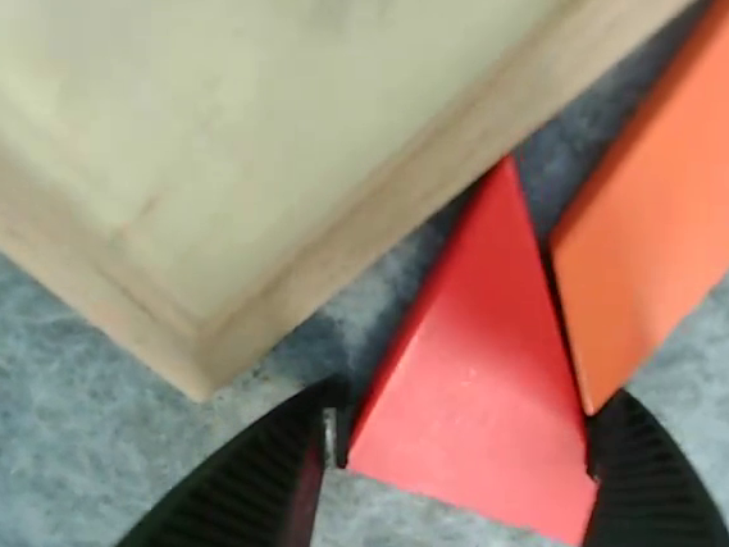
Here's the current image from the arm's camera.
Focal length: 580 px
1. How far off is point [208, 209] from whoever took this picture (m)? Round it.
0.10 meters
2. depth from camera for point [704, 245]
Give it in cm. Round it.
9 centimeters
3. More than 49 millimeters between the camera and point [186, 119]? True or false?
true
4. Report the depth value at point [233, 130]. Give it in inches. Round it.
4 inches
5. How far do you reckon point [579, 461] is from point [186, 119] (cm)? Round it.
9 centimeters
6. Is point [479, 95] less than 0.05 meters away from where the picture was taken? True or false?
false
